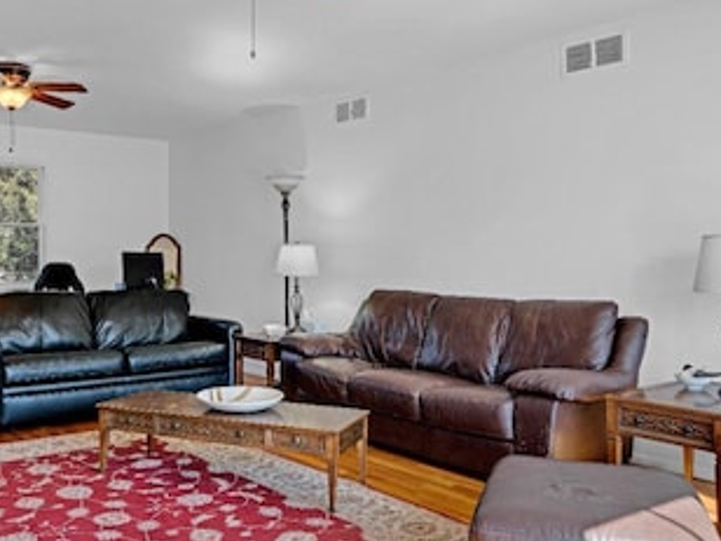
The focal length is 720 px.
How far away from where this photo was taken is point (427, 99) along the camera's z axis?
5625 mm

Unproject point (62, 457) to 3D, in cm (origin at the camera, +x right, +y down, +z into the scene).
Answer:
(-176, 110, 407)

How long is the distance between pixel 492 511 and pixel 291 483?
1.72 m

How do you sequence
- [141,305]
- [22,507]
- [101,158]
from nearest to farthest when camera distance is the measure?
1. [22,507]
2. [141,305]
3. [101,158]

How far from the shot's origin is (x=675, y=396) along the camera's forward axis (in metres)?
3.54

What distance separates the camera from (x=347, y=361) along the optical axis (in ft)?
16.3

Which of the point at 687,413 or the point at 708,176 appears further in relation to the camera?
the point at 708,176

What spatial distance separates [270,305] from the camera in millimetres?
7088

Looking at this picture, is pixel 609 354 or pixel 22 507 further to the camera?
pixel 609 354

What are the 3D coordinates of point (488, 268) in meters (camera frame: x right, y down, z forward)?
(0.87, -0.02, 5.25)

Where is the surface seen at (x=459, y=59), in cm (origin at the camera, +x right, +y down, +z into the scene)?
(69, -152, 528)

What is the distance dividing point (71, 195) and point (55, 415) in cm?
368

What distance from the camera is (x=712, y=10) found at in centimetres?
417

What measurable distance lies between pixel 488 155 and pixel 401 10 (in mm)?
1455

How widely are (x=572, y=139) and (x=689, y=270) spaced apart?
1.08 meters

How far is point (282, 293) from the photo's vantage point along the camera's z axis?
6.95m

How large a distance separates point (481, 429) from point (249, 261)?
13.0ft

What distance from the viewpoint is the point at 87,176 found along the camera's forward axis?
7889 mm

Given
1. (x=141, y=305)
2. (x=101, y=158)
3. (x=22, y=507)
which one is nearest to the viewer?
(x=22, y=507)

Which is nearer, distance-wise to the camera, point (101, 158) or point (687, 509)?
point (687, 509)

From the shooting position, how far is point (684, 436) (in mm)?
3345

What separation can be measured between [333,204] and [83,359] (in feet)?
8.34

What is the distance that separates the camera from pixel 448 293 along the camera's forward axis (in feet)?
18.0
